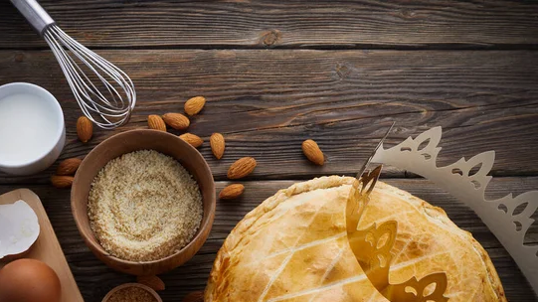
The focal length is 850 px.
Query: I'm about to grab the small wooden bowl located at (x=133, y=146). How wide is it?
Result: Roughly 9.6 centimetres
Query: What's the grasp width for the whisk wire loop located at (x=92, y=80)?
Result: Roughly 3.6 centimetres
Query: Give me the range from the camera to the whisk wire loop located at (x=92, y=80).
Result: Roughly 61.7 centimetres
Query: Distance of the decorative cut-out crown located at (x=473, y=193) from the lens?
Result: Roughly 54.2 centimetres
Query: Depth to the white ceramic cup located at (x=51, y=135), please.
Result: Roughly 58.0 centimetres
